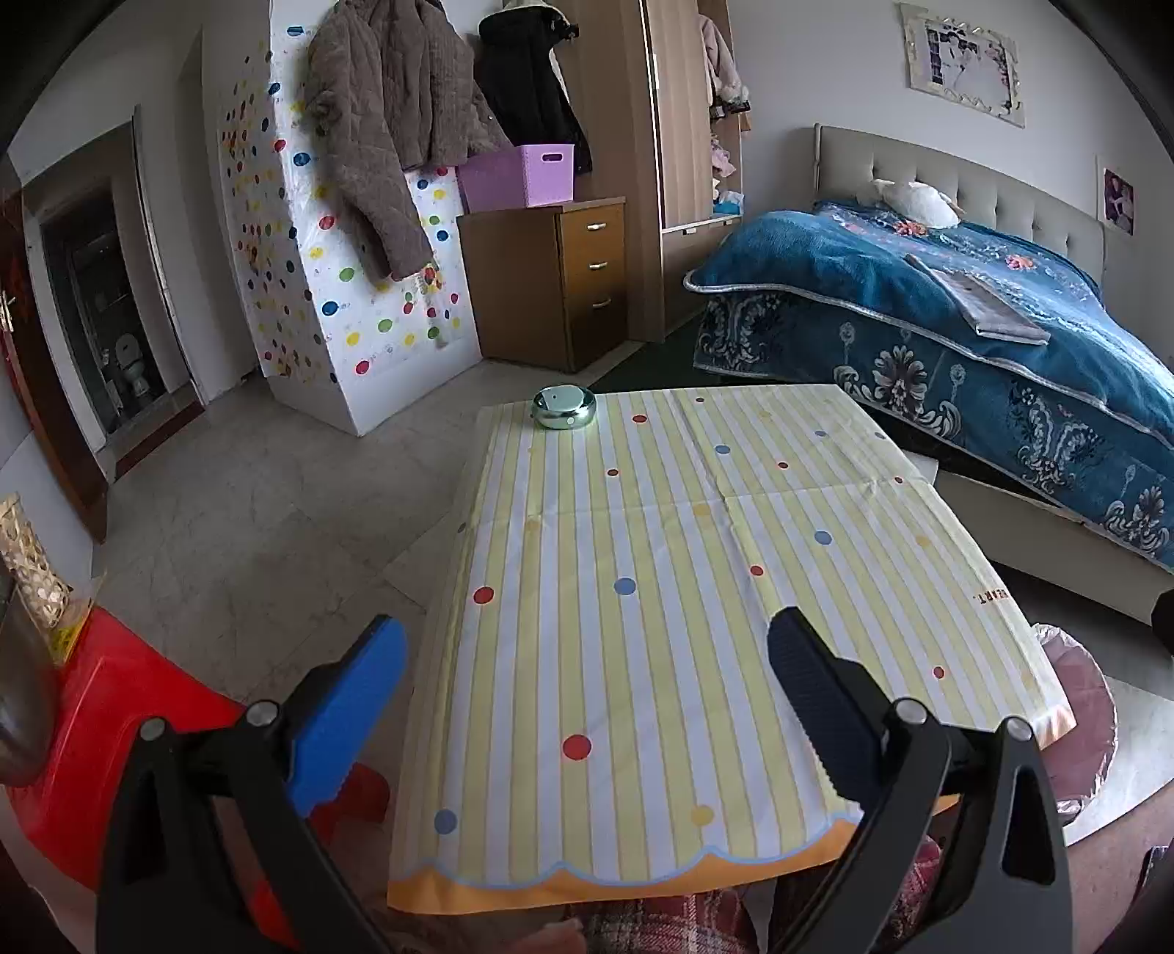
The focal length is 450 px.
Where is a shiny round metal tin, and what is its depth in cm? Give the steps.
Location: (563, 408)
Opposite edges: (530, 408), (596, 408)
Apparent size = 596 - 530 = 66 px
Real size ≈ 6.8 cm
Depth = focal length · real size / apparent size = 450 · 6.8 / 66 = 46.4 cm
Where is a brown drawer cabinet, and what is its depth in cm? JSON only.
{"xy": [557, 279], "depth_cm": 130.0}
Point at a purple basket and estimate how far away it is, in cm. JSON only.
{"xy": [529, 172], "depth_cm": 112.4}
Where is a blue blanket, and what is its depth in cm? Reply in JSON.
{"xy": [905, 304], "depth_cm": 45.1}
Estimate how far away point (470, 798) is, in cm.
19.2
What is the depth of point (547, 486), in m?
0.39
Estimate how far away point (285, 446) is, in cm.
137.4
